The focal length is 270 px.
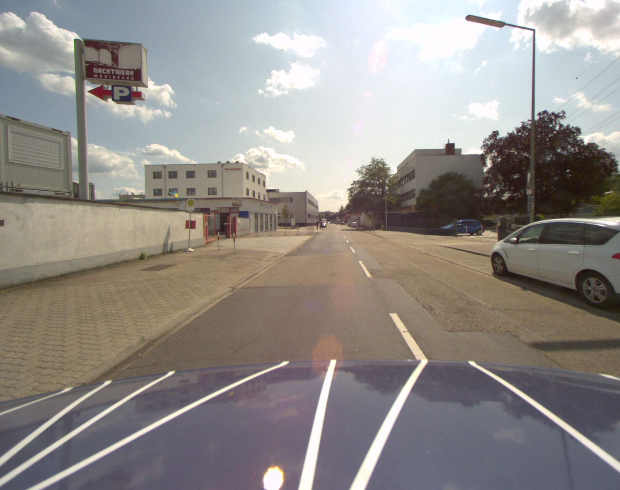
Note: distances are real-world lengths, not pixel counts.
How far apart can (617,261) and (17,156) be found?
60.4ft

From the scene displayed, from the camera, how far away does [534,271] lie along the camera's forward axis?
578 cm

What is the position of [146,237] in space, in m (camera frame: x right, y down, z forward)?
(-6.33, -0.34, 11.24)

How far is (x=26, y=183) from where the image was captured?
38.6 feet

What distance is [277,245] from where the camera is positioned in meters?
20.0

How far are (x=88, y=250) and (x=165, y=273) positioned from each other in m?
2.05

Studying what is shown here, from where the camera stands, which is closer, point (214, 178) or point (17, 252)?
point (17, 252)

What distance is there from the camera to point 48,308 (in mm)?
5542

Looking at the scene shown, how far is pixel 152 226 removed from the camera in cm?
1163

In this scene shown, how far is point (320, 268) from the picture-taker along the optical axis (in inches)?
384

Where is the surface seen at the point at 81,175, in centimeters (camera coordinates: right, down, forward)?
(-689, -214, 876)

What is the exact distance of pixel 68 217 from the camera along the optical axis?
7.59m

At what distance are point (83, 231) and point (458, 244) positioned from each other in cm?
1831

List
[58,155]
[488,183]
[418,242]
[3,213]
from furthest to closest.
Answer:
[488,183], [418,242], [58,155], [3,213]

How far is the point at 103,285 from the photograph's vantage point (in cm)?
729

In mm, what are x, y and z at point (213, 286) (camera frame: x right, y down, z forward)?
(-2524, 1076, 7549)

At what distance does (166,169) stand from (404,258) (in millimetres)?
59386

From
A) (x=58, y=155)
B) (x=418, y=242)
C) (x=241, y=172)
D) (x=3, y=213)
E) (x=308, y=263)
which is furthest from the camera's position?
(x=241, y=172)

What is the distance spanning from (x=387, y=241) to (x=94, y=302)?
1835 cm

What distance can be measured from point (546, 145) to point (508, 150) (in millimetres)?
4291

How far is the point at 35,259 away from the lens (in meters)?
6.75

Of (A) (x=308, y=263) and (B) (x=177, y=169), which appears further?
(B) (x=177, y=169)

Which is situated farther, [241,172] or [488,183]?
[241,172]
